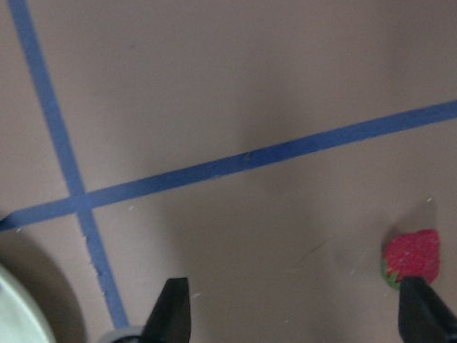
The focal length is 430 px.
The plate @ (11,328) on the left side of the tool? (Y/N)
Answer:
Y
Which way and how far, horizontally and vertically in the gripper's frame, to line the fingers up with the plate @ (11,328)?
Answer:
Go 166 millimeters to the left and 66 millimeters down.
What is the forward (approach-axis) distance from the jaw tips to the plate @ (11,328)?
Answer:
Close to 87 millimeters.
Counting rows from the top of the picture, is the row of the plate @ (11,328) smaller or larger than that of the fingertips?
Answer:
The row number is larger for the plate @ (11,328).
